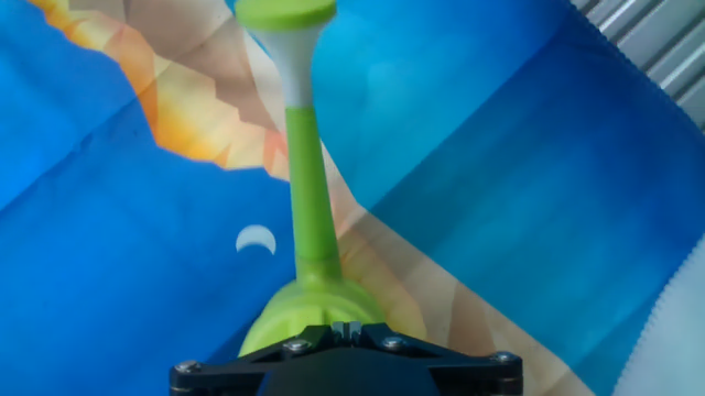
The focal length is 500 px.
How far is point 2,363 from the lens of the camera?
30.6cm
